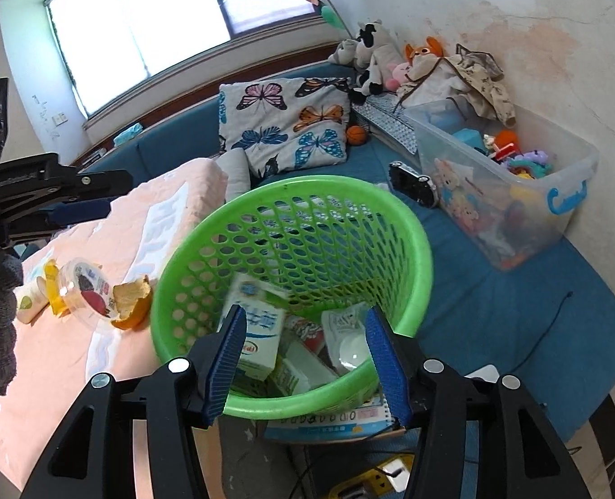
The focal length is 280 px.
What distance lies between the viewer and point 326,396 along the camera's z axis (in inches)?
5.95

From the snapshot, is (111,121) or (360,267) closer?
(360,267)

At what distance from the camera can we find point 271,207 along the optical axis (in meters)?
0.349

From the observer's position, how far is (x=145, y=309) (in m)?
0.245

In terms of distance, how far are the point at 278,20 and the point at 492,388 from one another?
221.5cm

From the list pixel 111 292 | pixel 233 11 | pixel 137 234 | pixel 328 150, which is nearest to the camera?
pixel 111 292

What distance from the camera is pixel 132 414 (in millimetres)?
60

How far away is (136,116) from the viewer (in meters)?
1.622

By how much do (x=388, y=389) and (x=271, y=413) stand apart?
0.102 meters

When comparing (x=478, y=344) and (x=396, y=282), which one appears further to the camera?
(x=478, y=344)

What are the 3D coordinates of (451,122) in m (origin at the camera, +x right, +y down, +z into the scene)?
(0.393, -0.343, 0.623)

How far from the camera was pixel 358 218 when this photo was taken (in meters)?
0.317

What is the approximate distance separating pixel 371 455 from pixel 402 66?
1147 millimetres

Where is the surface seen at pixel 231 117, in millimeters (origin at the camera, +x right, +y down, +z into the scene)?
(-332, -573, 1080)

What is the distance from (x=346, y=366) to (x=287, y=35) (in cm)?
201.3

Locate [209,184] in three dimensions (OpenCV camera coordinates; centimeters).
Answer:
(-18.1, -11.9, 48.1)

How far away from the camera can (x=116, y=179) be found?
0.146m

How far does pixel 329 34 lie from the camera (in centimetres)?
151.9

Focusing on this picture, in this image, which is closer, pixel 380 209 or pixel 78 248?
pixel 380 209

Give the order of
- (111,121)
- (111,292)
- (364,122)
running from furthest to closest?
(111,121)
(364,122)
(111,292)

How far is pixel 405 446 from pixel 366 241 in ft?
1.063

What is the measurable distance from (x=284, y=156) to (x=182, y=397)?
107.3 cm

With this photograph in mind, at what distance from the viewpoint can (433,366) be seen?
73 mm
